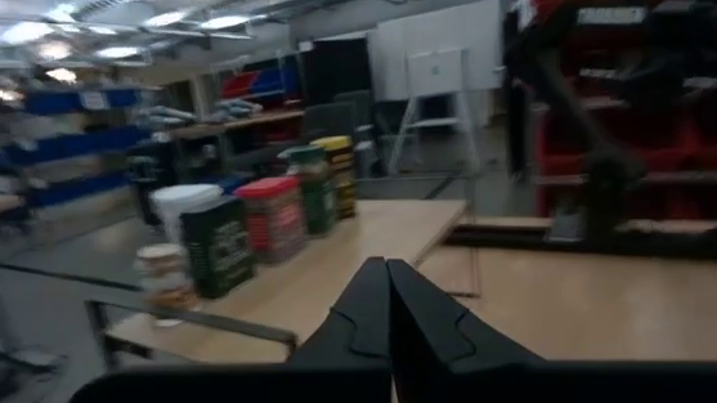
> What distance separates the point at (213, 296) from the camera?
0.37 meters
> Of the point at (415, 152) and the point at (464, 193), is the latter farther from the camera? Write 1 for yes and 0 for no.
0
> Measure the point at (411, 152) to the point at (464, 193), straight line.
1.57 meters
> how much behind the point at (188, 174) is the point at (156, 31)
1.90 meters
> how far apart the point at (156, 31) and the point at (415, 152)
3.84 meters
